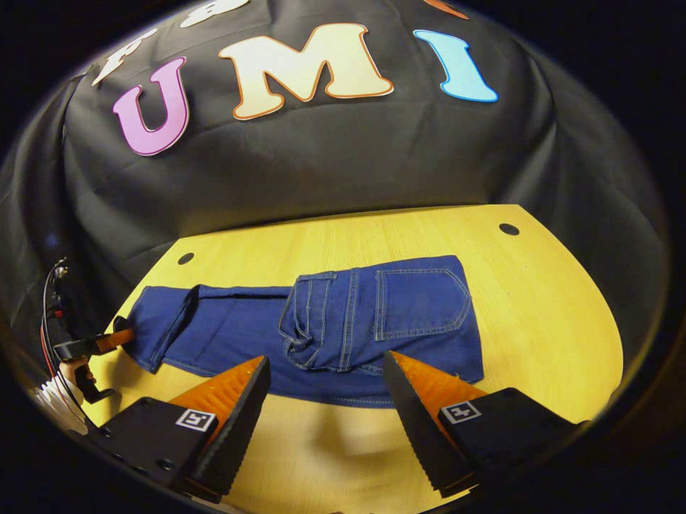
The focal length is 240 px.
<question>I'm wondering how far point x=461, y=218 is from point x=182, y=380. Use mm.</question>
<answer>750 mm</answer>
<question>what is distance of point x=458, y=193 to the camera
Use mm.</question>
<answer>584 mm</answer>
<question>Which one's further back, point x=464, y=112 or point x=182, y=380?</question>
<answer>Point x=464, y=112</answer>
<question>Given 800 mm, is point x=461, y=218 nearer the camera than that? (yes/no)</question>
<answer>Yes</answer>
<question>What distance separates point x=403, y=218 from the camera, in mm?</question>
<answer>592 mm</answer>
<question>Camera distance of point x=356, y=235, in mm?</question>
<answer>554 mm</answer>
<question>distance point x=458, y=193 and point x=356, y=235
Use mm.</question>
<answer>344 mm</answer>
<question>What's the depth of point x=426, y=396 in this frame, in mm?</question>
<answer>87 mm</answer>
